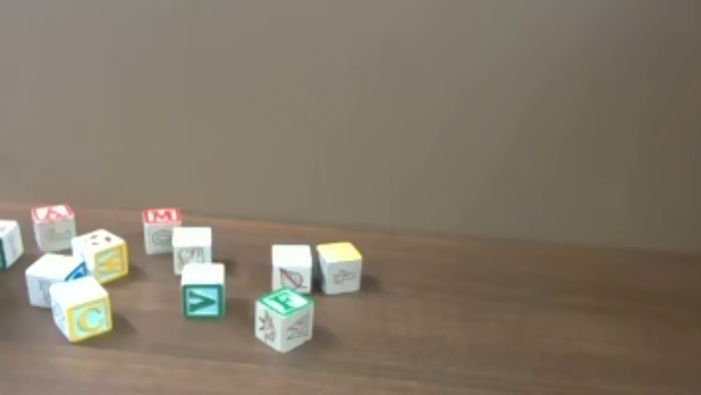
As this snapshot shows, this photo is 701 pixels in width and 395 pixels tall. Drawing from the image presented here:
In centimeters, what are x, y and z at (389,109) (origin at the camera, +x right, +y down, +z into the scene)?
(3.6, -8.0, 60.1)

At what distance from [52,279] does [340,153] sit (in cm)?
28.2

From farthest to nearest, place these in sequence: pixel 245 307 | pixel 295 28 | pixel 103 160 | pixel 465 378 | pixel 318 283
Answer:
pixel 103 160 > pixel 295 28 > pixel 318 283 > pixel 245 307 > pixel 465 378

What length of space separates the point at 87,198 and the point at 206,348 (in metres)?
0.283

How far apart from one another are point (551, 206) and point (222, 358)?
369mm

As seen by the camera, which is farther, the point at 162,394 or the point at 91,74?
the point at 91,74

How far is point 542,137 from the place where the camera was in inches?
23.97

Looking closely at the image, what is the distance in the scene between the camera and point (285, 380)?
404mm

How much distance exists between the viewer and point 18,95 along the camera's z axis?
0.601m

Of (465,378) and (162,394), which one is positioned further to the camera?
(465,378)

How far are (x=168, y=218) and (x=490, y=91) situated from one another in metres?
0.310

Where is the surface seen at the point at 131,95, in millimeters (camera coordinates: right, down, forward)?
(-203, -93, 600)

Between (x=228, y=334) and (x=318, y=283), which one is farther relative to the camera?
(x=318, y=283)

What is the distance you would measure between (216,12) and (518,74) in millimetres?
274

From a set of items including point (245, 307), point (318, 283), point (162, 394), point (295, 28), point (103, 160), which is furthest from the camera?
point (103, 160)

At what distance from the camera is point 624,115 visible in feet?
1.969

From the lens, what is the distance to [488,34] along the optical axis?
57.6 centimetres

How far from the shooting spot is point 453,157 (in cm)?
61.7

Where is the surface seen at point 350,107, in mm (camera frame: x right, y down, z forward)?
(0, -82, 601)

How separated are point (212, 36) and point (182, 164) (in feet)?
0.412

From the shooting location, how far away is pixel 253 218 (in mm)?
635

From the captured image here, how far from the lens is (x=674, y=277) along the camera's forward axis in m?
0.592

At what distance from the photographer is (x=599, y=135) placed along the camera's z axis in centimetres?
60.7
